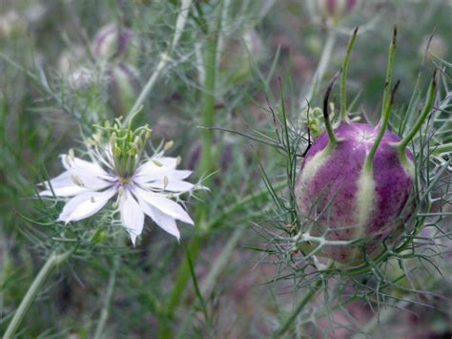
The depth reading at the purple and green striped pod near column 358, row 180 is 19cm.
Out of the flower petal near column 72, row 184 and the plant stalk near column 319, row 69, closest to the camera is the flower petal.
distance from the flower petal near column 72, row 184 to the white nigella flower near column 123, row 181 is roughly 1cm
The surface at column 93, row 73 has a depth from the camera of 28cm.
